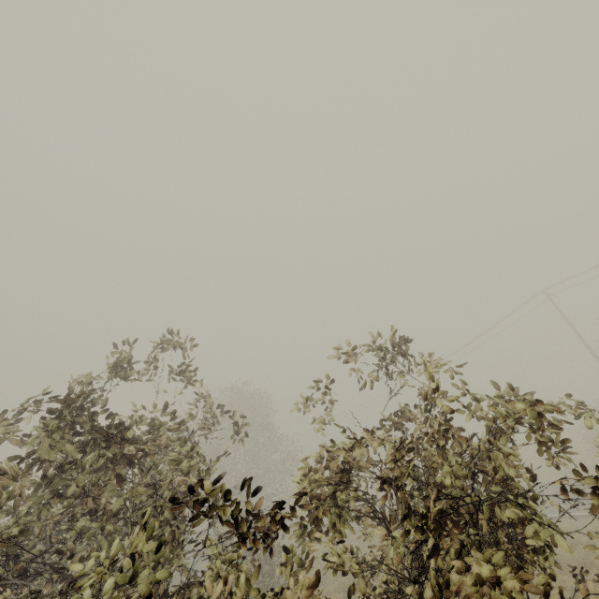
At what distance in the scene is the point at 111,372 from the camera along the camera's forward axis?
5086 mm

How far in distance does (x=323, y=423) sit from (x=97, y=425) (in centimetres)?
308

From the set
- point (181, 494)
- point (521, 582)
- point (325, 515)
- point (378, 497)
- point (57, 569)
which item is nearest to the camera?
point (521, 582)

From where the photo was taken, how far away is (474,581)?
1.89m

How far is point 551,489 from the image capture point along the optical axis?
1686 centimetres

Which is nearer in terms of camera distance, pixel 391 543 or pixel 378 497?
pixel 391 543

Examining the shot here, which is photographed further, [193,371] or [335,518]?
[193,371]

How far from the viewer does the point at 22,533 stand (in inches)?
140

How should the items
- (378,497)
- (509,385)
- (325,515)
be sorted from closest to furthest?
(509,385)
(325,515)
(378,497)

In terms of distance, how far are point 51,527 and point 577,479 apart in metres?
6.64

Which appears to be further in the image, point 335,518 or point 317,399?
point 317,399

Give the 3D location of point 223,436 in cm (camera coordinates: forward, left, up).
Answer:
(2673, 681, -1224)

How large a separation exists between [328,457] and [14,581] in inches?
156

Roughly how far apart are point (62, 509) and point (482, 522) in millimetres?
5387

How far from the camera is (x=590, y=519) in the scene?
11938 mm

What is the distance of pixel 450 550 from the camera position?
2.23 meters

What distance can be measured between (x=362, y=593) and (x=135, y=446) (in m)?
3.80

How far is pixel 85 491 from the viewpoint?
4.13 meters

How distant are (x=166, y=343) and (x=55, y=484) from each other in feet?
9.06

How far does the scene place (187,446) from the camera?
4367mm

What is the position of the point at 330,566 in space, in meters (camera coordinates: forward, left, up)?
(2.61, -0.27, -2.32)

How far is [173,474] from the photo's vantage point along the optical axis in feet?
16.5
